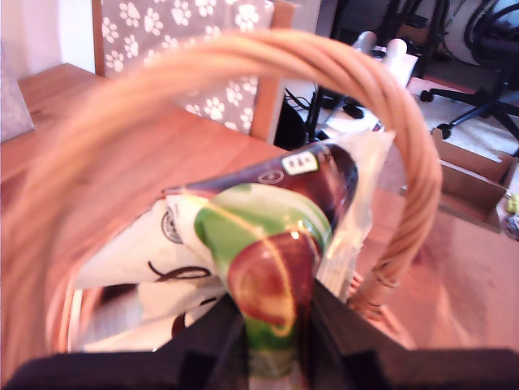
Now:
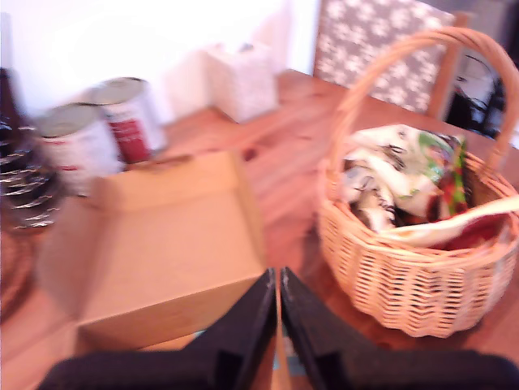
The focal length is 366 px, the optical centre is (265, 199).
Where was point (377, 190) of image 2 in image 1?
out of view
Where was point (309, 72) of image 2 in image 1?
[93, 70]
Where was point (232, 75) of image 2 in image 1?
out of view
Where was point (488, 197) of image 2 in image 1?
hidden
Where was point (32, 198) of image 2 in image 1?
out of view
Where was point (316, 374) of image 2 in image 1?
on the gripper
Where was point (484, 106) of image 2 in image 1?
[307, 104]
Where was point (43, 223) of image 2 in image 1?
out of view
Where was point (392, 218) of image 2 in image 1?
out of view
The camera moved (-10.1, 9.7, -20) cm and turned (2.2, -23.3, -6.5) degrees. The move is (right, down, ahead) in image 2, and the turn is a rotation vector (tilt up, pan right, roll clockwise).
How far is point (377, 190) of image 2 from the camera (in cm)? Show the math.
In image 1: out of view, so can't triangulate
Depth: about 35.7 cm
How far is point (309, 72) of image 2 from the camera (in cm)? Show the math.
In image 1: (93, 70)
Lens distortion: small
Corrected for the turn = (93, 70) rotated by (-2.2, 23.3, 6.5) degrees = (267, 87)
Disparity in x = 267 - 309 = -42 px
Pixels from centre = 267 - 265 = 2 px
Depth = (focal length * move right - pixels from centre * move ahead) / disparity = (366 * (-10.1) - 2 * (-20)) / (-42) = (-3696.6 - (-40)) / (-42) = -3656.6 / (-42) = 87.1 cm
